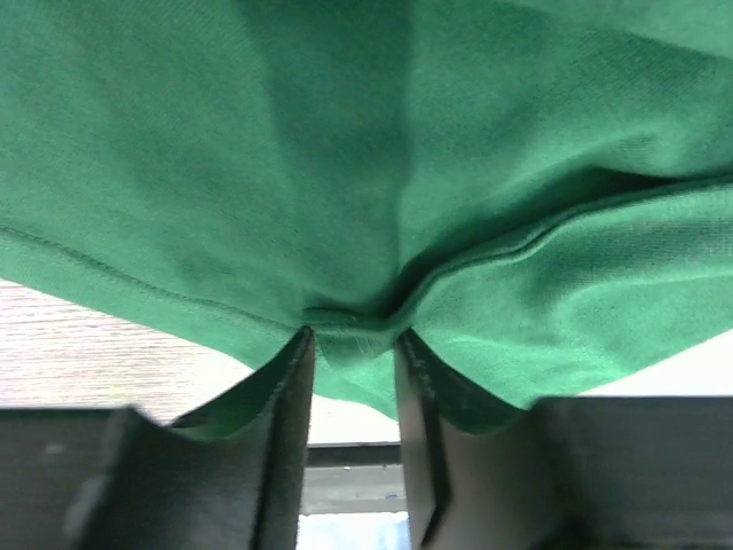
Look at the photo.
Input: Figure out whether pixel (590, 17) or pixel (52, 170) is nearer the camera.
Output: Pixel (590, 17).
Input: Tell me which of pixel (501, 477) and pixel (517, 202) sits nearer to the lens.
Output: Pixel (501, 477).
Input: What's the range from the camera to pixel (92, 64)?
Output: 7.9 cm.
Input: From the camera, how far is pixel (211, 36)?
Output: 7.5 cm.
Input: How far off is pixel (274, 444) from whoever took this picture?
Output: 8.0 cm.
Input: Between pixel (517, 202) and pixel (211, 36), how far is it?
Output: 7.2 cm.
